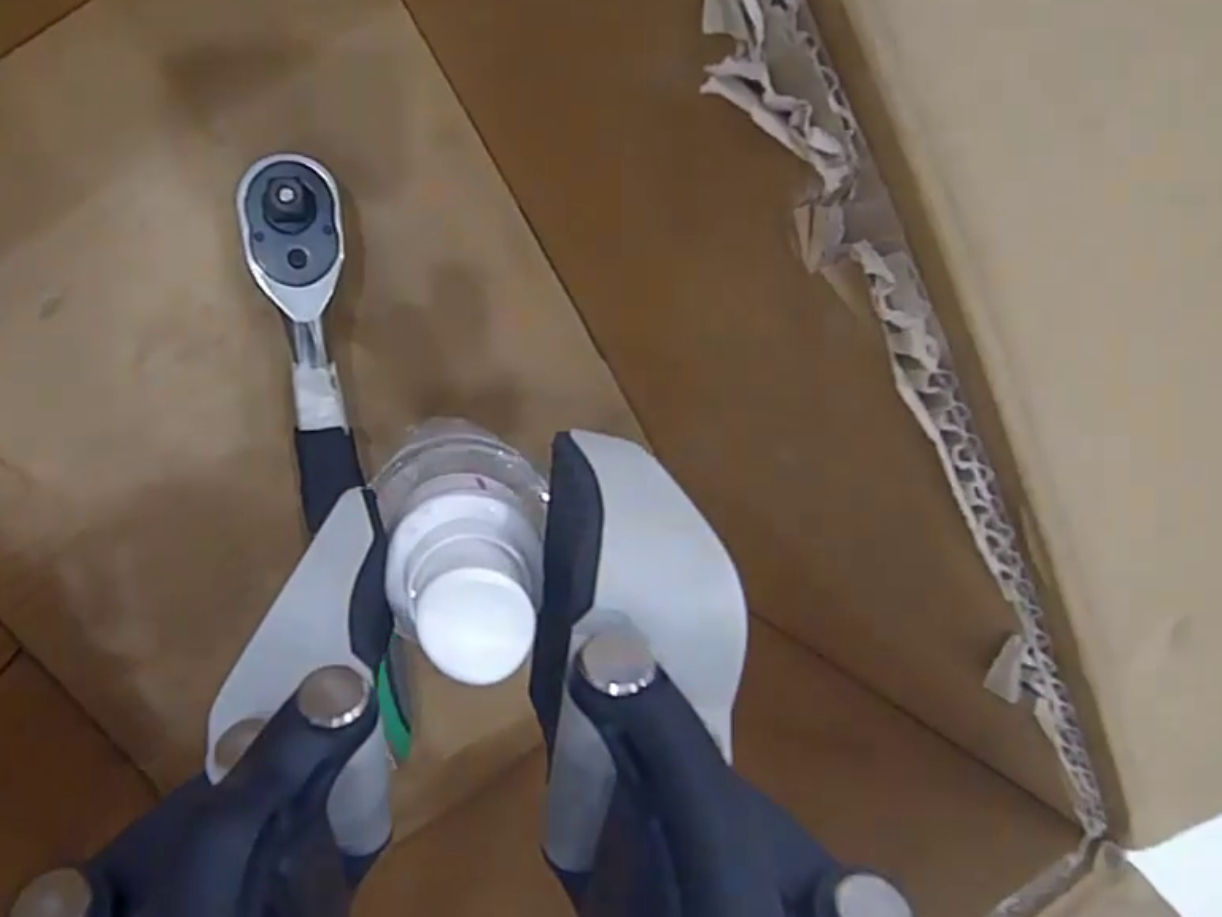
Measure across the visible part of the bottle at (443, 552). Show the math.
Actual size ≈ 2.3 cm
Edges: (388, 552), (541, 552)
Size in the image = 541 − 388 = 153 px
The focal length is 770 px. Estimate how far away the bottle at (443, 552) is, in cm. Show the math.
Distance from the camera = focal length × actual size / size in the image = 770 × 2.3 / 153 = 11.6 cm
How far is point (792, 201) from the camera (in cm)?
13.2
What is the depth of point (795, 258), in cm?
14.1
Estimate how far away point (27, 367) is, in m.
0.232
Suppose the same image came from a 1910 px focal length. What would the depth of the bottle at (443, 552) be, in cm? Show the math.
Distance from the camera = focal length × actual size / size in the image = 1910 × 2.3 / 153 = 28.7 cm
